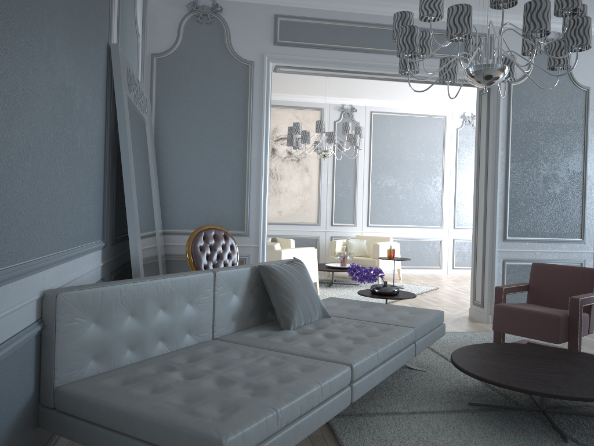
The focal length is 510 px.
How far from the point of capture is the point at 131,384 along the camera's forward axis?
5.59 ft

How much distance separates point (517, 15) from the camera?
4.55 meters

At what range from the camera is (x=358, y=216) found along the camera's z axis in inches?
322

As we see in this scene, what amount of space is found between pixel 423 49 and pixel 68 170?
2.13 m

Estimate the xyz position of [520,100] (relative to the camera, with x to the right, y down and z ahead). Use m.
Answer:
(2.01, -1.03, 4.64)

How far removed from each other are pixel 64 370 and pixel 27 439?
221mm

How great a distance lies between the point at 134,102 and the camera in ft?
10.3

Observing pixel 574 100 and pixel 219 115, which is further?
pixel 574 100

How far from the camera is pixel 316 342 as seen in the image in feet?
7.62

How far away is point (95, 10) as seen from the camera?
7.68 feet

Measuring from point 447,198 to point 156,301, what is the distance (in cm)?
708

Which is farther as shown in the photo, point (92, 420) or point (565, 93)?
point (565, 93)

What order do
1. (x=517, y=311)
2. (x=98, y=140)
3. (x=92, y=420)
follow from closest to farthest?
(x=92, y=420) < (x=98, y=140) < (x=517, y=311)

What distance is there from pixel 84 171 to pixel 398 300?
4179mm

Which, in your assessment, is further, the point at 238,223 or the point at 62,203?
the point at 238,223

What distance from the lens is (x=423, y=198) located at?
8.35m

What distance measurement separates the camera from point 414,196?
27.3 ft

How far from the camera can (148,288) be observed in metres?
2.01

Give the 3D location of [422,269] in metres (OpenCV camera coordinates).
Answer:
(2.03, 0.90, 8.36)

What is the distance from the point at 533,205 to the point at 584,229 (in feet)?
1.82

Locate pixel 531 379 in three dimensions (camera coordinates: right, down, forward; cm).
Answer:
(105, 74, 230)

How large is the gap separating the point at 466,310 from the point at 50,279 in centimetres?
438

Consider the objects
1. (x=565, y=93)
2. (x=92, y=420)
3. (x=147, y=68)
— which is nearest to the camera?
(x=92, y=420)
